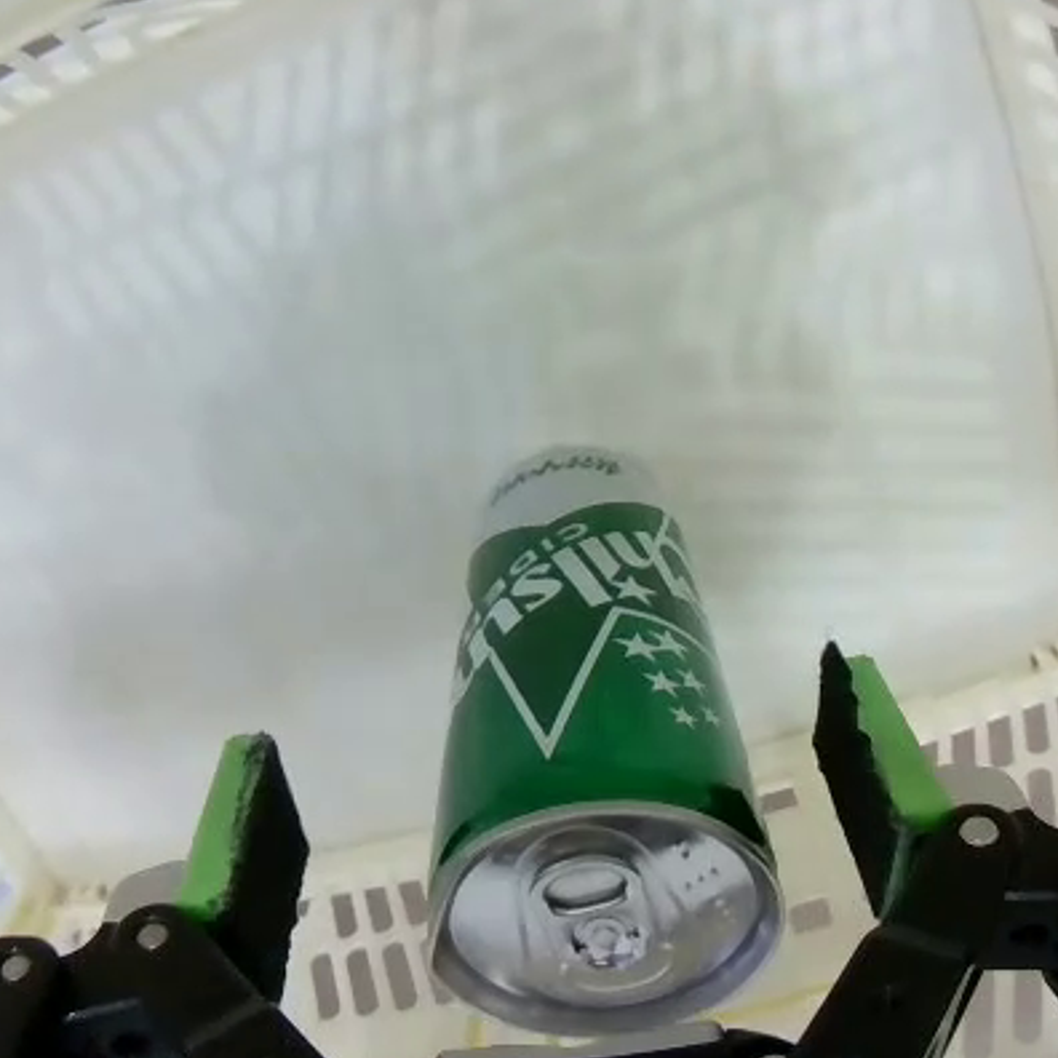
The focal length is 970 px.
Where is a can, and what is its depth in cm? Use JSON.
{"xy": [607, 899], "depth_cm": 12.5}
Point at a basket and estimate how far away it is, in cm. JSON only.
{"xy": [161, 177], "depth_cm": 21.9}
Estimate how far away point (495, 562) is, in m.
0.194
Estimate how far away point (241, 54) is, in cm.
20.7
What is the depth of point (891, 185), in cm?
21.0
